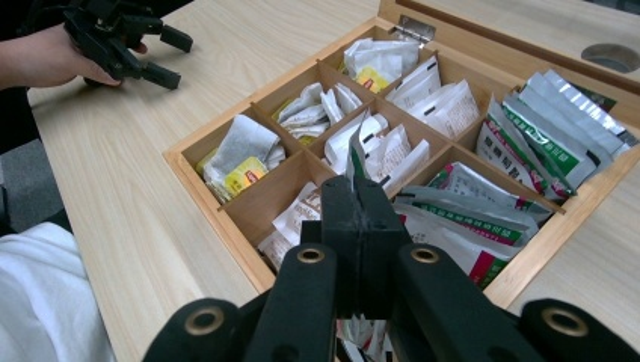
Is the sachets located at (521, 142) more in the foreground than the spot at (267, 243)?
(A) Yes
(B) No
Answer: (A) Yes
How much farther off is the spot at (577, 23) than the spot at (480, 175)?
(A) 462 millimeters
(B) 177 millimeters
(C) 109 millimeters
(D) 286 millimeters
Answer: (B) 177 millimeters
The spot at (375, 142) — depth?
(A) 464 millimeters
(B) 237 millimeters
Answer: (B) 237 millimeters
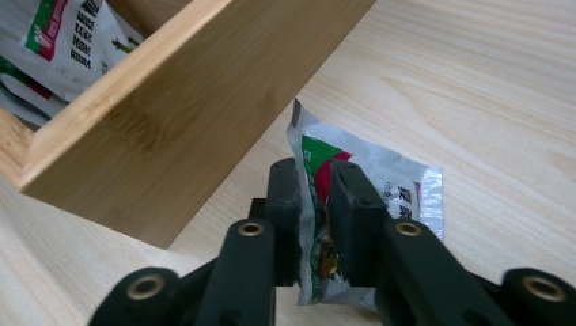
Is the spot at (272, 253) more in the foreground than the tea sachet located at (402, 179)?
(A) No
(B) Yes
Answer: (B) Yes
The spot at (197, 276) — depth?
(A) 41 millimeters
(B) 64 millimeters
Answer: (B) 64 millimeters
